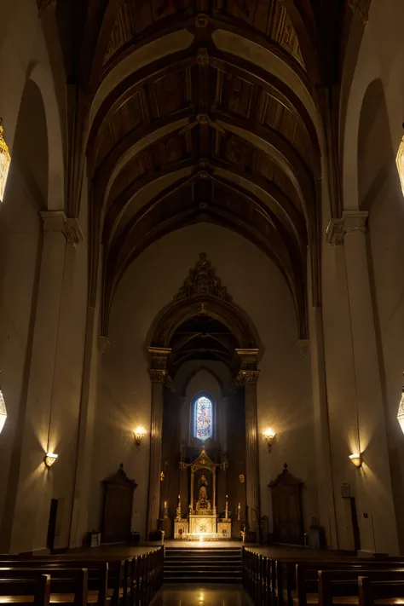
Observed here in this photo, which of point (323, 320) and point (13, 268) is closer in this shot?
point (13, 268)

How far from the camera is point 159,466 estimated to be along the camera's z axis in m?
17.1

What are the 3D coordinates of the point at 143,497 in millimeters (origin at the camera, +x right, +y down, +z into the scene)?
(-1792, 5965, 16562)

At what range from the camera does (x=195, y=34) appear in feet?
42.7

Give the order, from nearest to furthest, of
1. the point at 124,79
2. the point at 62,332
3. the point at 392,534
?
the point at 392,534 → the point at 62,332 → the point at 124,79

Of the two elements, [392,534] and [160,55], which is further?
[160,55]

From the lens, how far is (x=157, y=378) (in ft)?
58.9

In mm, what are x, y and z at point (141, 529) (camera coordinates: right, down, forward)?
(-1826, 6795, 16172)

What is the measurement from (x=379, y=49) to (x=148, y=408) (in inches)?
528

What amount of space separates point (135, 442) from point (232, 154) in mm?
9608

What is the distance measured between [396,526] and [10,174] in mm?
8808

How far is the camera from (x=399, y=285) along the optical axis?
937cm

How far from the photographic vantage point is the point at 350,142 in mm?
10508

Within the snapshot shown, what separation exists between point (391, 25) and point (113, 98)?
8.22 m

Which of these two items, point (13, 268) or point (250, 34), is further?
point (250, 34)

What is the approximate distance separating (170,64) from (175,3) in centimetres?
153

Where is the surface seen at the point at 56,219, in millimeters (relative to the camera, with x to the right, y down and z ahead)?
(-2931, -1685, 10883)

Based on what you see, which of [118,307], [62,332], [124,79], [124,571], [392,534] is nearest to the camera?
[124,571]

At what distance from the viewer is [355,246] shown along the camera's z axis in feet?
34.3

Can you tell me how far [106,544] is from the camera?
1491 cm

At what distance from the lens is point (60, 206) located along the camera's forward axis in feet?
36.1

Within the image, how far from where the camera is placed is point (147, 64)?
13148 millimetres

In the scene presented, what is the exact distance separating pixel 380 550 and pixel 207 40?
11.6m
